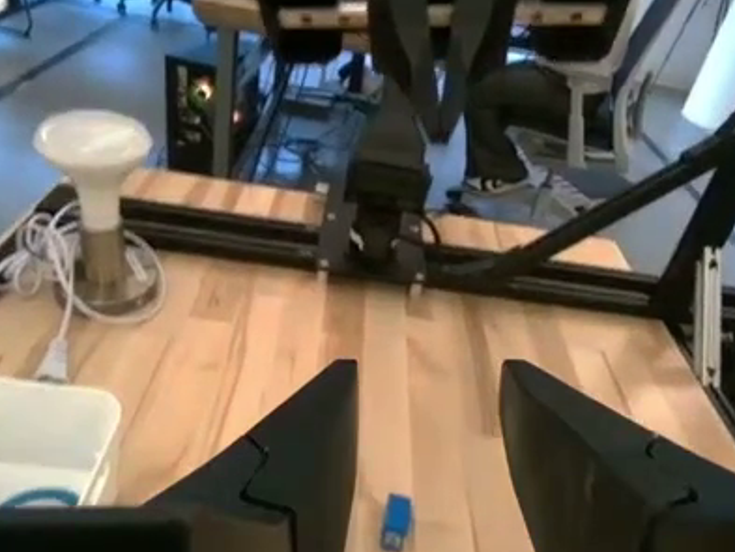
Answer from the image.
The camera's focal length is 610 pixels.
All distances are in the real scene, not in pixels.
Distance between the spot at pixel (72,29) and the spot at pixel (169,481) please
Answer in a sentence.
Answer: In the real scene, the spot at pixel (72,29) and the spot at pixel (169,481) are separated by 416.7 cm, point to point.
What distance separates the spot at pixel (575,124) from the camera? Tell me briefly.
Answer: The spot at pixel (575,124) sits 207.6 cm from the camera.
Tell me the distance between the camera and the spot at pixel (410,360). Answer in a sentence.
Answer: The distance from the camera to the spot at pixel (410,360) is 59.7 cm.
